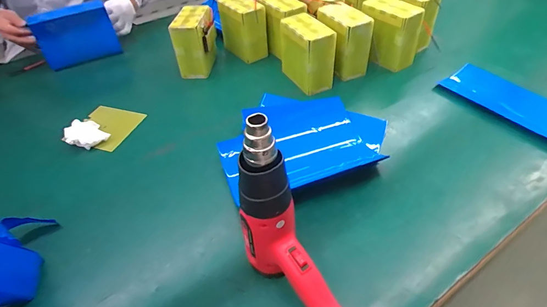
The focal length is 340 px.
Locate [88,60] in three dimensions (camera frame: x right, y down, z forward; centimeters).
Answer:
(-56.6, -28.6, 104.0)

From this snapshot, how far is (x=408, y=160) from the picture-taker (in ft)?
2.202

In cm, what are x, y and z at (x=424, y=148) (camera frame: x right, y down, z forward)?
(30.7, -1.0, 69.4)

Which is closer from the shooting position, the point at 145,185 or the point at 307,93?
the point at 145,185

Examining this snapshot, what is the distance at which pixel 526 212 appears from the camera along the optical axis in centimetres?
54.9

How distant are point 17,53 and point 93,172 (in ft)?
2.146

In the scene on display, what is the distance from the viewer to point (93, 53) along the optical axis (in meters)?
1.037

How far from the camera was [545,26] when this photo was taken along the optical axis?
3.324 ft

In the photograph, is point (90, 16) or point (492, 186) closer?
point (492, 186)

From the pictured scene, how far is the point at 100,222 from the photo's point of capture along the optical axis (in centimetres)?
64.3

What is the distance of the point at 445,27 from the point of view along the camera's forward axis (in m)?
1.014

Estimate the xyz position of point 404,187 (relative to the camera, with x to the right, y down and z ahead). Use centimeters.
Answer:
(23.8, 6.1, 61.9)

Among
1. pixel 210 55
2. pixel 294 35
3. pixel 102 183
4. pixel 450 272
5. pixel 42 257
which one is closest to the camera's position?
pixel 450 272

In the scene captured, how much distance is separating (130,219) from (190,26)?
47.2 centimetres

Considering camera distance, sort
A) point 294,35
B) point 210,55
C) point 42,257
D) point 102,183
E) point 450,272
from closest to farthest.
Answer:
1. point 450,272
2. point 42,257
3. point 102,183
4. point 294,35
5. point 210,55

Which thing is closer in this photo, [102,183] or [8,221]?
[8,221]

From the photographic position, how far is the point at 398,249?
0.538 meters

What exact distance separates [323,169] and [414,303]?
23.8 centimetres

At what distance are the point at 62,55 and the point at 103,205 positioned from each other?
59.4cm

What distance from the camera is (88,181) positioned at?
2.253ft

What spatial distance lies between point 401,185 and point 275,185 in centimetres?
32.9

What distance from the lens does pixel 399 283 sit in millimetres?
497

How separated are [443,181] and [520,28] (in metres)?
0.721
